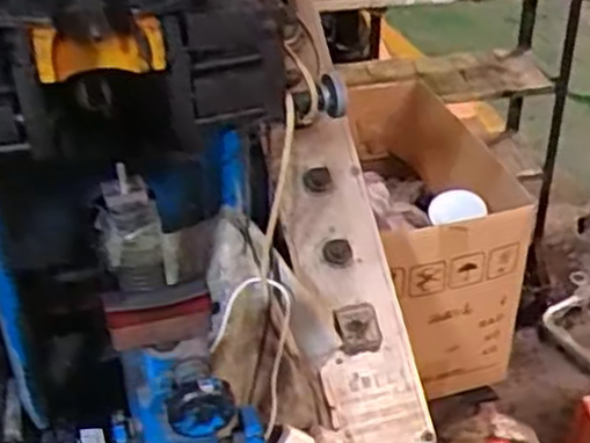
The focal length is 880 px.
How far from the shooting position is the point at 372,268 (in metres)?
1.120

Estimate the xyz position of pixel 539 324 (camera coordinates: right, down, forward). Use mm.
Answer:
(642, 268, 2237)

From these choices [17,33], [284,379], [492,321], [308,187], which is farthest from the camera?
[492,321]

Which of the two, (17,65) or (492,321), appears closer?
(17,65)

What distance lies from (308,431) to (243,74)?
0.419 meters

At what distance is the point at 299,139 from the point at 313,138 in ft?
0.075

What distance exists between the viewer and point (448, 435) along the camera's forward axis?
1.503 m

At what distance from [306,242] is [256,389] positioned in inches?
7.99

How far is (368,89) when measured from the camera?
6.233ft

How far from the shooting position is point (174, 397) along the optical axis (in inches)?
27.90

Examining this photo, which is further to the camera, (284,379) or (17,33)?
(284,379)

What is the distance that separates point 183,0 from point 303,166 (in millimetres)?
344

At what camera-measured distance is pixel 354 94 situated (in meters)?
1.874

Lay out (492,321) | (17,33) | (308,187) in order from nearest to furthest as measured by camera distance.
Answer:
(17,33), (308,187), (492,321)

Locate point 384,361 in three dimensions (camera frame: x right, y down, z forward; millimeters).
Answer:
(113, 177, 1097)

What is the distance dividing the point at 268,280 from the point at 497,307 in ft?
1.949

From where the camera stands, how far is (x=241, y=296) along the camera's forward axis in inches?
40.11

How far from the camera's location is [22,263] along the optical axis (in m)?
1.249

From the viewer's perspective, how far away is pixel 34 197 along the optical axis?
115.2 cm

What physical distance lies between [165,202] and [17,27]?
1.344 ft

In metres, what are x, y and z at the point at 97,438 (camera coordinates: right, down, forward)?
(-0.247, 0.275, 1.111)

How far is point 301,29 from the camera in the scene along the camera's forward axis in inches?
45.54

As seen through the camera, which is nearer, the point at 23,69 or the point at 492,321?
the point at 23,69
